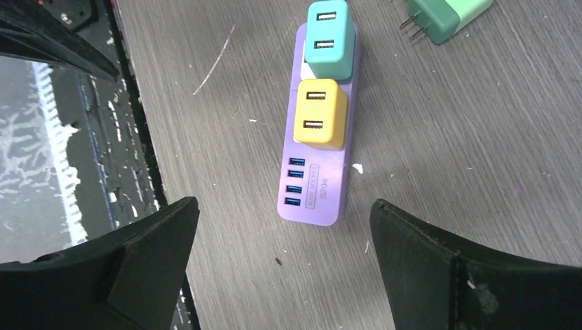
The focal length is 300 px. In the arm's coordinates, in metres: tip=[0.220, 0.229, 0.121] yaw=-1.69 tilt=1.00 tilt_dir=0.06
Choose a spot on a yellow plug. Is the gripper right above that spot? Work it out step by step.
Yellow plug: pixel (322, 97)
Spot straight below the gripper: (311, 202)
Gap right in the picture ≈ 0.016 m
Gap up in the picture ≈ 0.064 m
Picture right, in the arm's axes = (cos(yaw), sin(yaw)) = (cos(-1.69), sin(-1.69)) = (-0.119, -0.993)
Picture up, in the arm's axes = (-sin(yaw), cos(yaw)) = (0.993, -0.119)
Move = gap right · picture right + gap up · picture up = 0.016 · (-0.119, -0.993) + 0.064 · (0.993, -0.119) = (0.062, -0.024) m
Target = tip + move = (0.220, 0.229) + (0.062, -0.024) = (0.282, 0.205) m
Distance to move = √(0.062² + (-0.024)²) = 0.066 m
Lined up (within 0.02 m)? 0.066 ≥ 0.02, so no
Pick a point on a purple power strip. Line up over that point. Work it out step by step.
Purple power strip: pixel (322, 183)
Spot straight below the gripper: (311, 202)
Gap right in the picture ≈ 0.009 m
Gap up in the picture ≈ 0.013 m
Picture right, in the arm's axes = (cos(yaw), sin(yaw)) = (cos(-1.69), sin(-1.69)) = (-0.119, -0.993)
Picture up, in the arm's axes = (-sin(yaw), cos(yaw)) = (0.993, -0.119)
Move = gap right · picture right + gap up · picture up = 0.009 · (-0.119, -0.993) + 0.013 · (0.993, -0.119) = (0.012, -0.010) m
Target = tip + move = (0.220, 0.229) + (0.012, -0.010) = (0.232, 0.219) m
Distance to move = √(0.012² + (-0.010)²) = 0.016 m
Lined up to begin with (within 0.02 m)? 0.016 < 0.02, so yes
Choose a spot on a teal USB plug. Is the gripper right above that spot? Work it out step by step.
Teal USB plug: pixel (330, 39)
Spot straight below the gripper: (311, 202)
Gap right in the picture ≈ 0.023 m
Gap up in the picture ≈ 0.099 m
Picture right, in the arm's axes = (cos(yaw), sin(yaw)) = (cos(-1.69), sin(-1.69)) = (-0.119, -0.993)
Picture up, in the arm's axes = (-sin(yaw), cos(yaw)) = (0.993, -0.119)
Move = gap right · picture right + gap up · picture up = 0.023 · (-0.119, -0.993) + 0.099 · (0.993, -0.119) = (0.096, -0.035) m
Target = tip + move = (0.220, 0.229) + (0.096, -0.035) = (0.316, 0.194) m
Distance to move = √(0.096² + (-0.035)²) = 0.102 m
Lined up (within 0.02 m)? 0.102 ≥ 0.02, so no
